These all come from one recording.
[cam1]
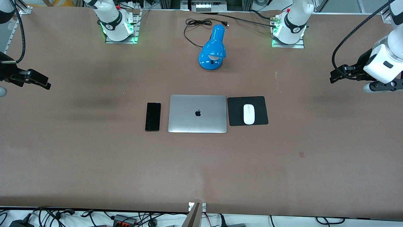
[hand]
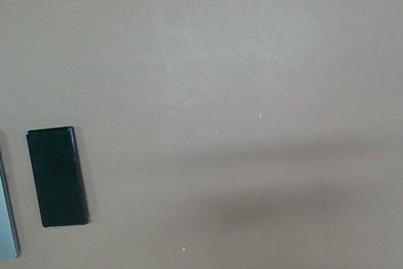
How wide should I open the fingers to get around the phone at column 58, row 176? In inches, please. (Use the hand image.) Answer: 3.0 inches.
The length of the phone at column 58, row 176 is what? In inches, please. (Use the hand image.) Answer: 6.1 inches.
